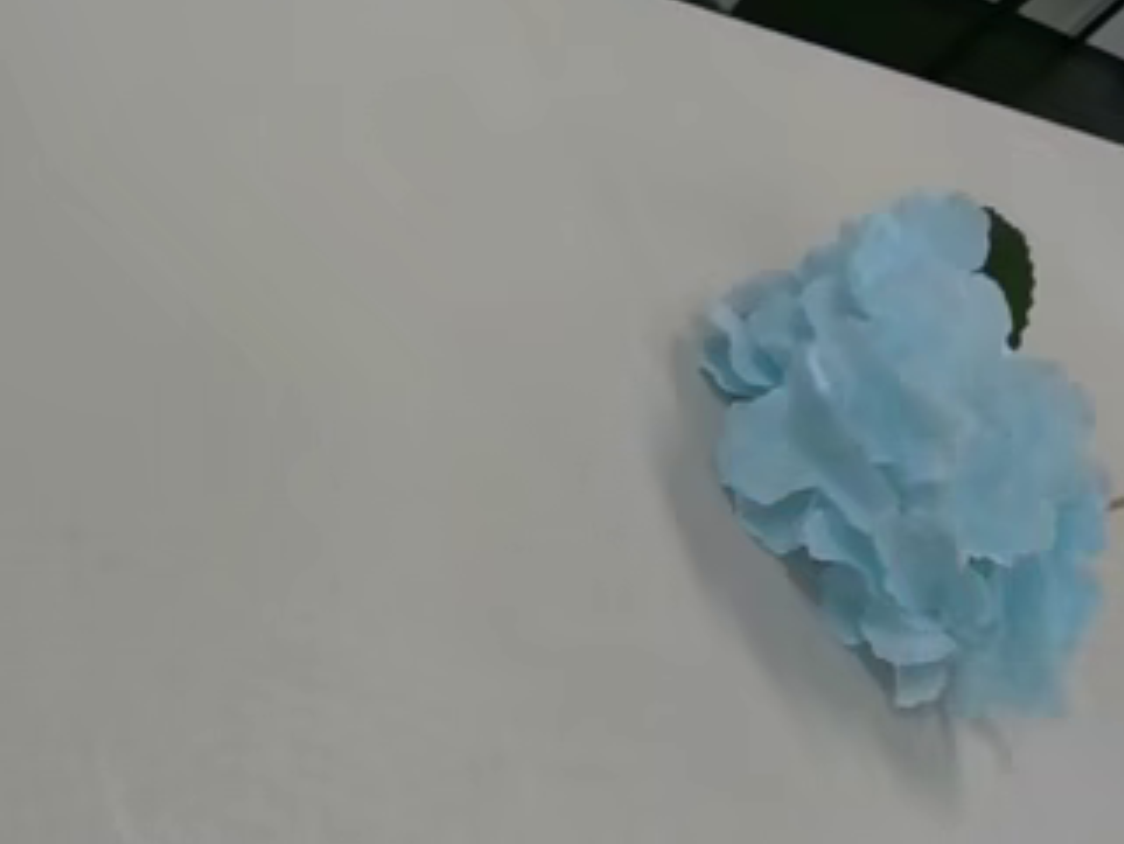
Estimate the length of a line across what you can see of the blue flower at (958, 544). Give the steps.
Real span ≈ 15.8 cm
Opposite edges: (806, 260), (1048, 710)
Span in the image = √((1048 − 806)² + (710 − 260)²) = 511 px
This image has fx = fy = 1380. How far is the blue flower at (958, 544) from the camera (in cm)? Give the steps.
Distance = focal length × real span / span in the image = 1380 × 15.8 / 511 = 42.7 cm
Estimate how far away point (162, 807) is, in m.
0.26
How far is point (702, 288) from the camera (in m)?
0.49
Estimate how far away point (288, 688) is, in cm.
29.5
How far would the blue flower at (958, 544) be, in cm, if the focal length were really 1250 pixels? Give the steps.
Distance = focal length × real span / span in the image = 1250 × 15.8 / 511 = 38.6 cm
